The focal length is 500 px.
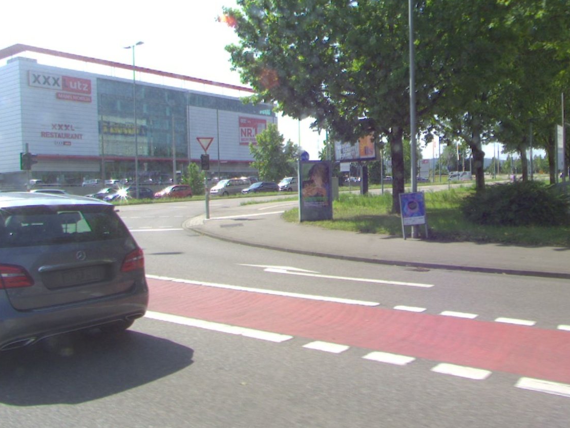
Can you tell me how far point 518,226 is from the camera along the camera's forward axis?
14.7 meters

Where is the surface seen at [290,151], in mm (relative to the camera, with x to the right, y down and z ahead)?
(977, -9391, 79204)

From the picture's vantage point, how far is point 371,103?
17.7m

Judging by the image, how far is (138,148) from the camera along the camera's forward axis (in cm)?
4222

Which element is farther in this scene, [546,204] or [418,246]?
[546,204]

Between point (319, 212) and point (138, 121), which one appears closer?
point (319, 212)

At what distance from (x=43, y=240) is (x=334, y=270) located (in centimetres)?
642

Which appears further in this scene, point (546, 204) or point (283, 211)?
point (283, 211)

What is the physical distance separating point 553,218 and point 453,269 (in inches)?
270

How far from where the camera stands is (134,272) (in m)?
5.24

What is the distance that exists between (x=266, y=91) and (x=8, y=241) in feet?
57.7

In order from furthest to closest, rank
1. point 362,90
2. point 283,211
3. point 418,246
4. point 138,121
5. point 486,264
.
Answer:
point 138,121, point 283,211, point 362,90, point 418,246, point 486,264

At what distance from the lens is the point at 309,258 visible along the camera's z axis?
12.1 meters

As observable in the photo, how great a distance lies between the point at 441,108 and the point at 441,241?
10.3m

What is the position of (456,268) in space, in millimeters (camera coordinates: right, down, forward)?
(3483, 1064, 9881)

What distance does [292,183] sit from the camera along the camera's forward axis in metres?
62.1

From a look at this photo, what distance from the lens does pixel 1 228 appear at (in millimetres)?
4658

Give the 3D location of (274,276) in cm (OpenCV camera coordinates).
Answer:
(-17, 115, 991)

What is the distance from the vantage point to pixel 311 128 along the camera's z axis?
22.7 m

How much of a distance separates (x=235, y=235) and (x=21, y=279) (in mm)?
12658

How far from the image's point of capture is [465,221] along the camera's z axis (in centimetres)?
1741

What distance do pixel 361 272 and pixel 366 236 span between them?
5079 millimetres

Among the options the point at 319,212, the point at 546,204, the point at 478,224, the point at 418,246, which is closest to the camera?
the point at 418,246
